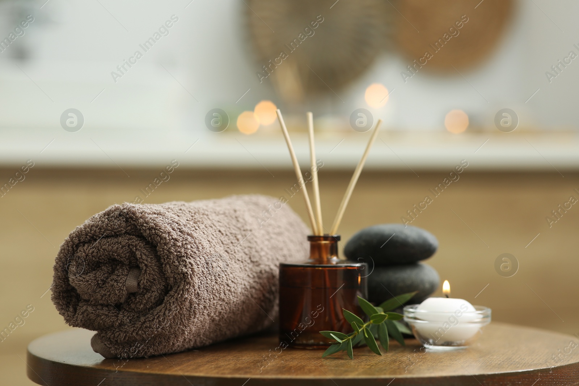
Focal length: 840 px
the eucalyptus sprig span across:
5 cm
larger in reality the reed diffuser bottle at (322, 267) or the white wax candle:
the reed diffuser bottle
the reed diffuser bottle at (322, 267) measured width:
7 cm
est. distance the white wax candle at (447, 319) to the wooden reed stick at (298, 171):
19 cm
